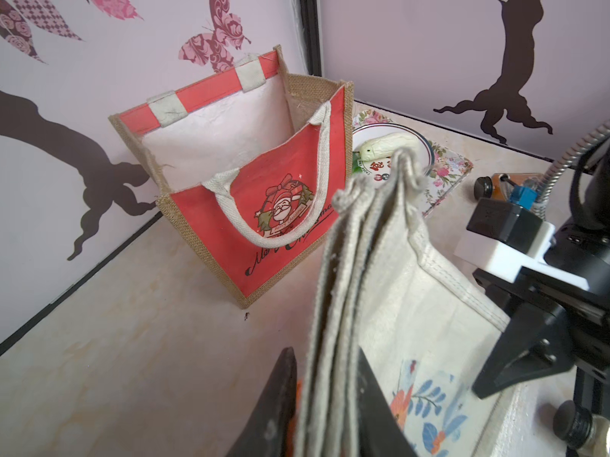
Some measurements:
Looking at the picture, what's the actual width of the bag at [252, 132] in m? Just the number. 0.247
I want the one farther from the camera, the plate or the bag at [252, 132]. plate
